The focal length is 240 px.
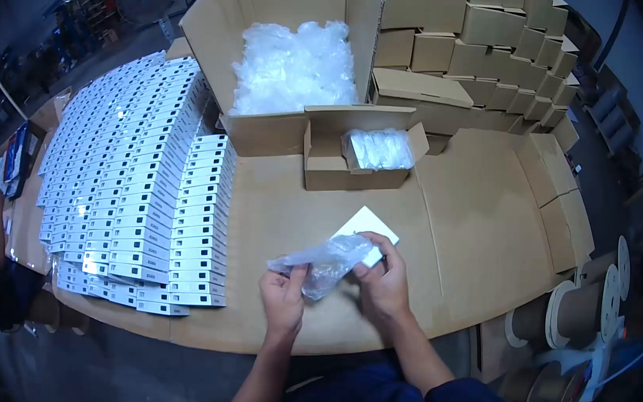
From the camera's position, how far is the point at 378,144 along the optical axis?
48.2 centimetres

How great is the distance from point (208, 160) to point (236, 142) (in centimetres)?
12.3

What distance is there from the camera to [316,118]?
448 mm

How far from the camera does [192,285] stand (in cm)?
37.0

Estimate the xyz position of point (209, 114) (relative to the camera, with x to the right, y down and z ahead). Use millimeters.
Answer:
(-294, -226, 558)

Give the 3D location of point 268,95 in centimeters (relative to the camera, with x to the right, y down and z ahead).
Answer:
(-11.1, -22.6, 47.6)

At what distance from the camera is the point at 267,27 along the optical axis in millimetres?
496

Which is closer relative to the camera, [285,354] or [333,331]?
[285,354]

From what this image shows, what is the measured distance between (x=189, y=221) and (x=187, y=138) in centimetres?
19.4

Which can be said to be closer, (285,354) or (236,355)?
(285,354)

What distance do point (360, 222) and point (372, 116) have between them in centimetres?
22.7

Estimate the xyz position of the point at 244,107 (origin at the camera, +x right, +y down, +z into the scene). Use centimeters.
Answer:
(-17.1, -20.6, 49.2)

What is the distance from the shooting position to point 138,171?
0.367 meters

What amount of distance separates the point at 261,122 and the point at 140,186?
1.071 feet

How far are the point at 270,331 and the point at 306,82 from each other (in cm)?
51.4

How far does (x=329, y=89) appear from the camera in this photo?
517 millimetres

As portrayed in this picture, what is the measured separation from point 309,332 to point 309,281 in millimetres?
160

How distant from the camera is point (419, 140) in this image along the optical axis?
1.478 feet

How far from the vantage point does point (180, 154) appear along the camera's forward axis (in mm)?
455

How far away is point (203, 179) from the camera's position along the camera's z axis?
1.502 ft
